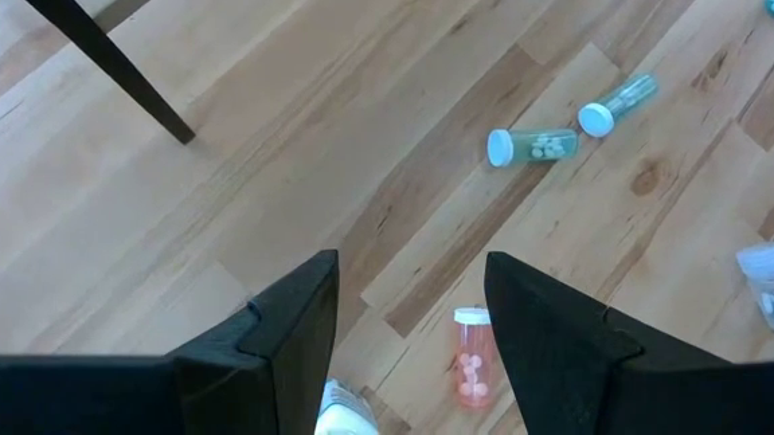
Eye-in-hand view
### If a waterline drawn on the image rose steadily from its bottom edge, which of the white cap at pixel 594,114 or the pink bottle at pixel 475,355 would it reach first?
the pink bottle

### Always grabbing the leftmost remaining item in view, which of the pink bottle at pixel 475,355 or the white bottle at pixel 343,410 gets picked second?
the pink bottle

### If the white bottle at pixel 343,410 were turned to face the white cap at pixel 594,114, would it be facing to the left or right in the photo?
right

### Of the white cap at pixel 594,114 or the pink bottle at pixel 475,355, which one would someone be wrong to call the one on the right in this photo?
the pink bottle

